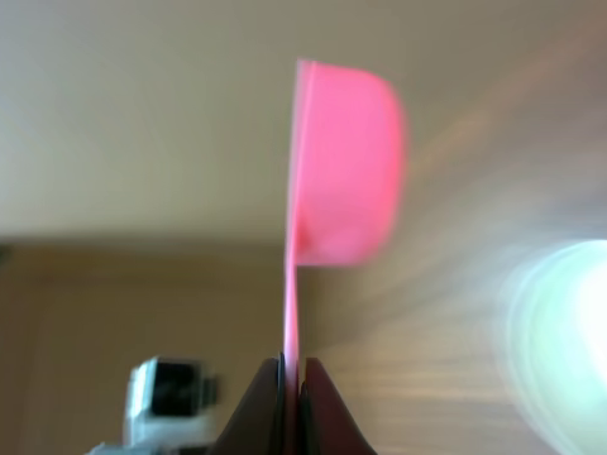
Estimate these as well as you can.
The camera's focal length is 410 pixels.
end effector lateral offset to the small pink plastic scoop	0.010 m to the right
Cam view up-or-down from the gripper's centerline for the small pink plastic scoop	Up
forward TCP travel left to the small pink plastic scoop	0.036 m
